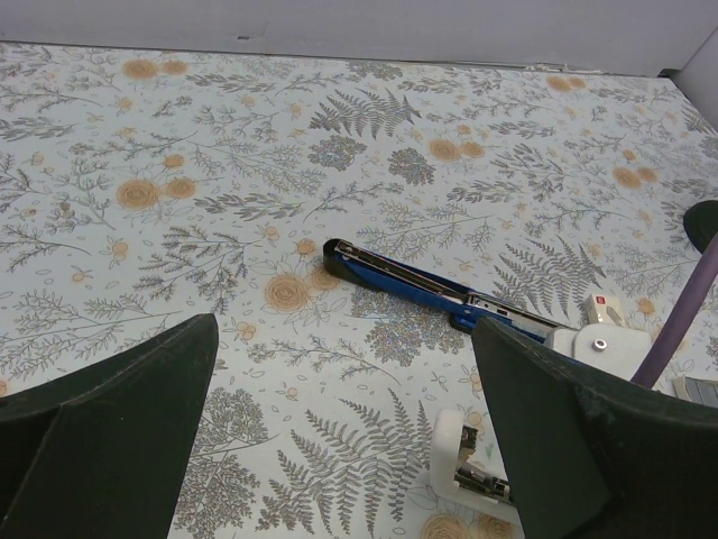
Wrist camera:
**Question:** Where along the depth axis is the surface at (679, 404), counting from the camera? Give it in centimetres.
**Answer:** Roughly 7.6cm.

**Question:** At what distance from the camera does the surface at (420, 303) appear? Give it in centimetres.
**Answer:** Roughly 42.5cm.

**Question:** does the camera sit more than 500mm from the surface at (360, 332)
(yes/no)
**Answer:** No.

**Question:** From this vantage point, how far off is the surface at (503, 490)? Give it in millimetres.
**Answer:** Roughly 318mm.

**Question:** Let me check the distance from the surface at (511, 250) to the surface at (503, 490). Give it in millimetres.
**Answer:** Roughly 255mm.

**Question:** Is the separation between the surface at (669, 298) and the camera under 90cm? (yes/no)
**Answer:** Yes.

